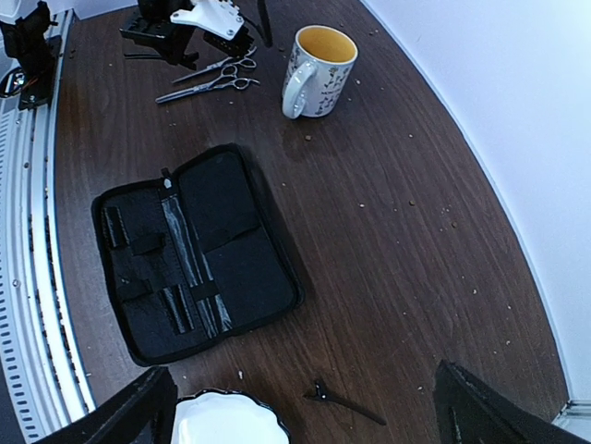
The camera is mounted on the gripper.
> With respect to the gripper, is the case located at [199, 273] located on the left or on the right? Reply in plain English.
To grasp the case located at [199, 273], the jaws have to slide left.
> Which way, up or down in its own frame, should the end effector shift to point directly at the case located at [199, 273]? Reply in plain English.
In the end effector's frame, pointing straight at the case located at [199, 273] requires the gripper to move down.
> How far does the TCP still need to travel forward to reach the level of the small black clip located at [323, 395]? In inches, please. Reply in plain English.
The remaining forward travel before the fingers are even with the small black clip located at [323, 395] is 6.2 in.
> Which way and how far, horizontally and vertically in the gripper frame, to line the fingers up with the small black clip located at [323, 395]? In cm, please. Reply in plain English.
Aligning the claw with the small black clip located at [323, 395] in the gripper's own frame takes 2.5 cm to the right and 23.3 cm down.
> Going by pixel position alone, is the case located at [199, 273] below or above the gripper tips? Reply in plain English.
The case located at [199, 273] appears above the gripper tips in the photo.
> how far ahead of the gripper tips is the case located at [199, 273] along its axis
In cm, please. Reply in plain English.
To be level with the case located at [199, 273], the gripper must still advance 23.0 cm.
